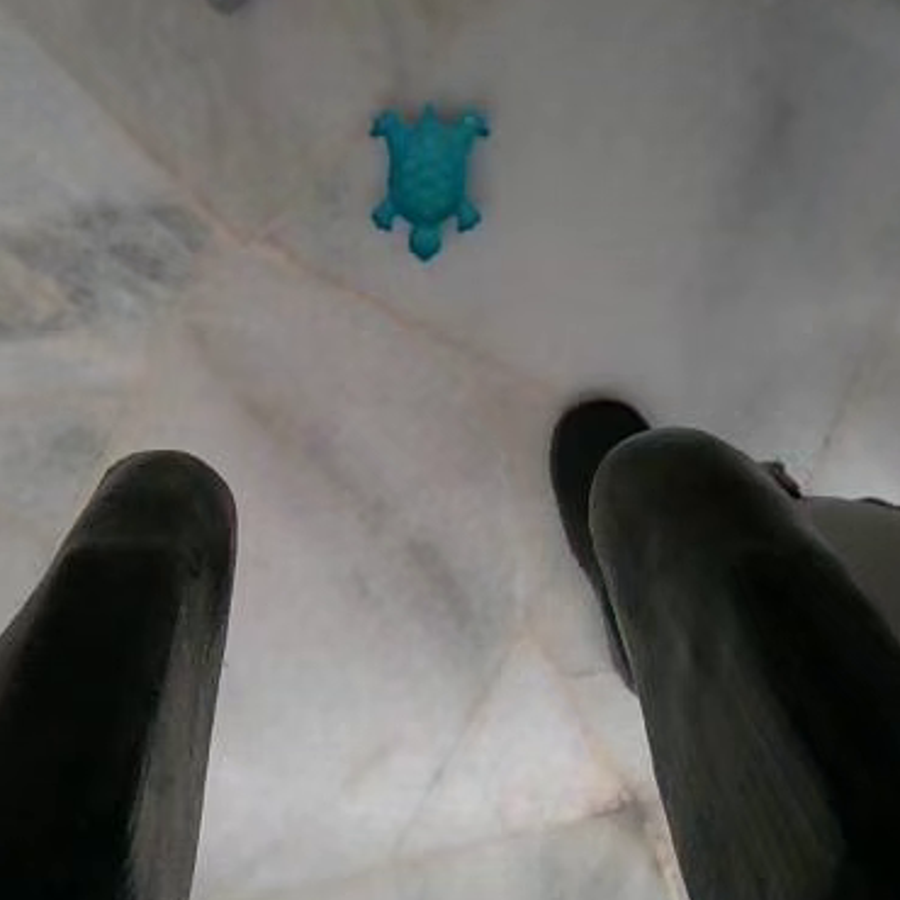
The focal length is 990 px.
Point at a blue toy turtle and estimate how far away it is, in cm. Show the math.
Location: (424, 176)
Edges: (430, 105), (430, 259)
Size in the image = 259 − 105 = 154 px
True size ≈ 9.2 cm
Distance = focal length × true size / size in the image = 990 × 9.2 / 154 = 59.1 cm
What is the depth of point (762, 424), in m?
0.607
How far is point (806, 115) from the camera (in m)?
0.586
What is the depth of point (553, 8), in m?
0.596
